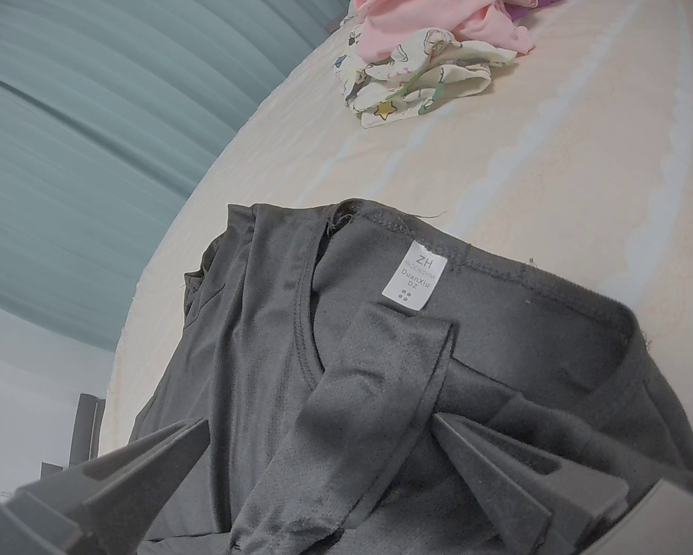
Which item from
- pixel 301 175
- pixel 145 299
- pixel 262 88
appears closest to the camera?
pixel 301 175

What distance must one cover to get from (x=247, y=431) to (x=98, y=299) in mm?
2174

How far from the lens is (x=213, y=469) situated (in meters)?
0.13

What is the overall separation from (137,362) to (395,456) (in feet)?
2.02

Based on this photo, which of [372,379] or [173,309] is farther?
[173,309]

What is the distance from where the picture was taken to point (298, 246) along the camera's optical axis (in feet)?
0.56

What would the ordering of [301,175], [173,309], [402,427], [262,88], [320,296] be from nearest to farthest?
[402,427]
[320,296]
[301,175]
[173,309]
[262,88]

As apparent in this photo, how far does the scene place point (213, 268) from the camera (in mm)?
241

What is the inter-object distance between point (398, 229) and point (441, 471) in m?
0.11

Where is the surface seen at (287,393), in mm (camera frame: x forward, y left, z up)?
(128, 33, -66)

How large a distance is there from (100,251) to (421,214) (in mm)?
1943

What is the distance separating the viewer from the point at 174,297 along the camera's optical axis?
0.38m

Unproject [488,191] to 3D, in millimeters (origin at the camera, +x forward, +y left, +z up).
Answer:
(116, -74, 45)

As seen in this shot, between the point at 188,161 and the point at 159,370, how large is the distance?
130.4 centimetres

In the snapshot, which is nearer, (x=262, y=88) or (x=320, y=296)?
(x=320, y=296)

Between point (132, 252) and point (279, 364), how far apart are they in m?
1.79

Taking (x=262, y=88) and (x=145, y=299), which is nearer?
(x=145, y=299)

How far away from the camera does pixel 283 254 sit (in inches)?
7.25

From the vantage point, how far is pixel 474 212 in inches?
4.58

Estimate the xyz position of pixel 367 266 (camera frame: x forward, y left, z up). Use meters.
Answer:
(0.134, -0.011, 0.006)

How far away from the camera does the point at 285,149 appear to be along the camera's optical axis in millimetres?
342

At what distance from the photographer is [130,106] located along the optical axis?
80.9 cm

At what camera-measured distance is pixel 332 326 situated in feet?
0.45
